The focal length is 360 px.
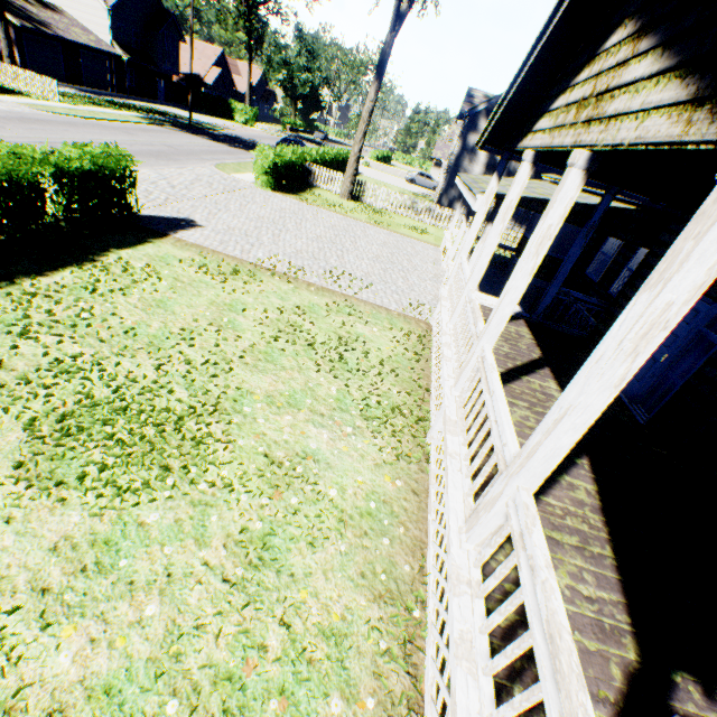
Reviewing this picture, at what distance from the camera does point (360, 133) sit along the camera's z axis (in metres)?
21.1

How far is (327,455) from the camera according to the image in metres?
5.33

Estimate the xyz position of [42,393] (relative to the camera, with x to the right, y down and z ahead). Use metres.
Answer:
(-4.30, 0.48, 4.87)

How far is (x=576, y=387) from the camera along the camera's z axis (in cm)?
249

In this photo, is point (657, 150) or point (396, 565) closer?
point (657, 150)

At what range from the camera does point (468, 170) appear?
89.3 ft

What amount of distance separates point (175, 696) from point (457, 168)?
31167mm

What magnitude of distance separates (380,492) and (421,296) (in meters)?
8.30

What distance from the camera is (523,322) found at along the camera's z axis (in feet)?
31.5

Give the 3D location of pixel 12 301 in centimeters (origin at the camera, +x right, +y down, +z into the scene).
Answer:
(-598, -98, 620)

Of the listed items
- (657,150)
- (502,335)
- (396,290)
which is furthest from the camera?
(396,290)

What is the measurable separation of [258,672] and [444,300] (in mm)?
7860

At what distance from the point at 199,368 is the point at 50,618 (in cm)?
373

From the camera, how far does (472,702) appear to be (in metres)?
2.46

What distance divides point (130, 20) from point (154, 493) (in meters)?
53.9

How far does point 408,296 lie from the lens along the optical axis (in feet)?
38.5

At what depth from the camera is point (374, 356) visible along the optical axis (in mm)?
8023

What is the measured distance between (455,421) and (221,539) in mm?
3258

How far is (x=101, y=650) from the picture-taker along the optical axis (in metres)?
2.97

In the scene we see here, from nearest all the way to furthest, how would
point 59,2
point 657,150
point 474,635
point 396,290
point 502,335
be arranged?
1. point 657,150
2. point 474,635
3. point 502,335
4. point 396,290
5. point 59,2

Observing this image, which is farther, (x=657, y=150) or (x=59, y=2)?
(x=59, y=2)

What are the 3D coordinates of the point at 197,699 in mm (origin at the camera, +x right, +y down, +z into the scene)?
(-1281, 2719, 2857)

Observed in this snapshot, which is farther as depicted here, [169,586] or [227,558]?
[227,558]
